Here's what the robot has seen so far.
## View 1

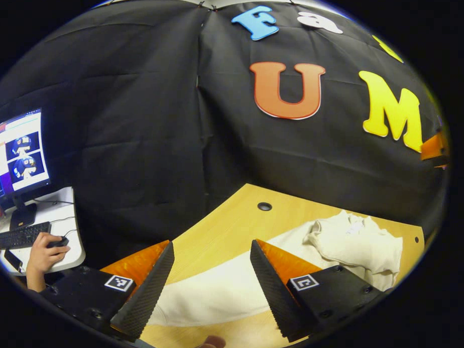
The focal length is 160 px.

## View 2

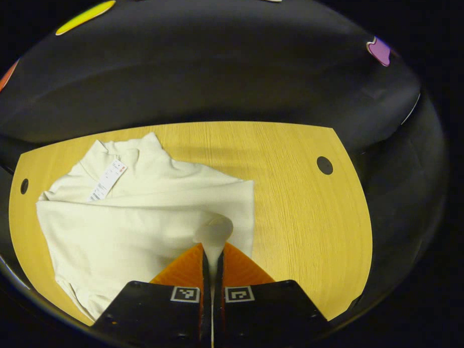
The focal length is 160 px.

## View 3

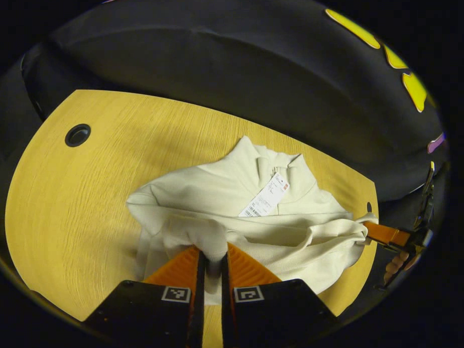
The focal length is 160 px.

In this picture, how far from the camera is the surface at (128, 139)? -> Its depth is about 180 mm.
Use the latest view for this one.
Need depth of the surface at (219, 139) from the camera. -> 231 mm.
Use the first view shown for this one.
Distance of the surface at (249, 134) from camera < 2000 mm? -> yes
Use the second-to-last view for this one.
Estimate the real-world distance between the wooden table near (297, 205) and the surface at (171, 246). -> It's about 258 mm.
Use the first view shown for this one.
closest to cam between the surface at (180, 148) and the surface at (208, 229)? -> The surface at (208, 229), by the look of it.
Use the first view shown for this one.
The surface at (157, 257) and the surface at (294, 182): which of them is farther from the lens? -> The more distant is the surface at (294, 182).
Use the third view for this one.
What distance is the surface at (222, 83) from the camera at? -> 195 mm.
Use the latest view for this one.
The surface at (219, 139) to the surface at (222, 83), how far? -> It comes to 96 mm.
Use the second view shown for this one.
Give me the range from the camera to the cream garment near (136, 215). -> Roughly 214 mm from the viewpoint.
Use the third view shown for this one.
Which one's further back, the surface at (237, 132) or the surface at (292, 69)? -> the surface at (237, 132)
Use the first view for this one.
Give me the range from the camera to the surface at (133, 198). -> 702 mm from the camera.
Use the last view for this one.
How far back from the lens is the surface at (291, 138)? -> 299 mm.
